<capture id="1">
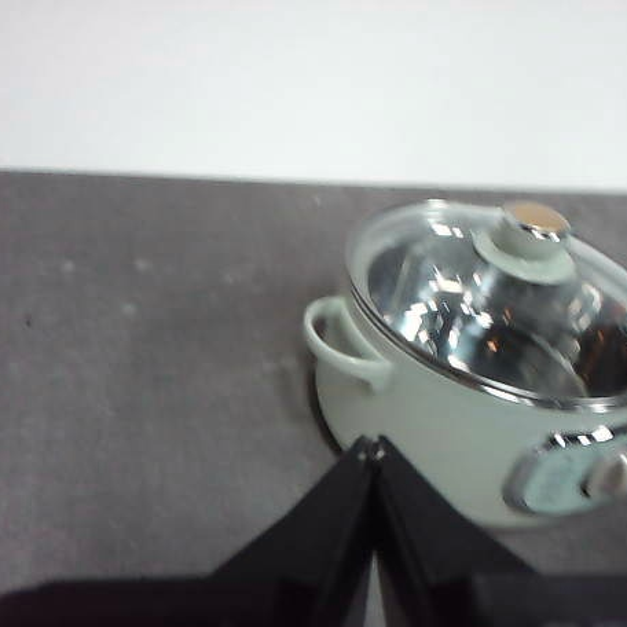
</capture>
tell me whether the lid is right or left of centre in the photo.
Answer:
Right
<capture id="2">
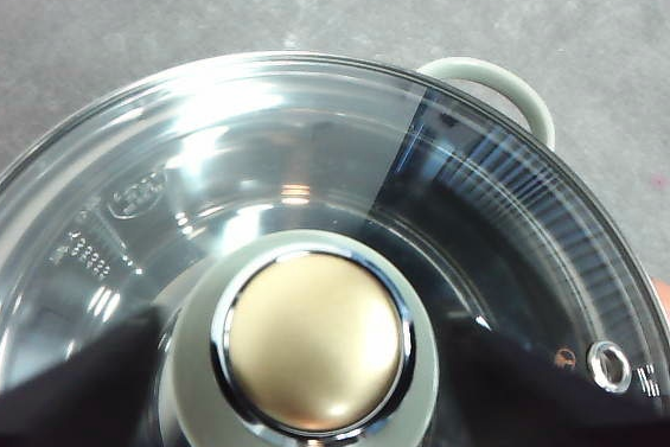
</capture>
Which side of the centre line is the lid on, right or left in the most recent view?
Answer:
Left
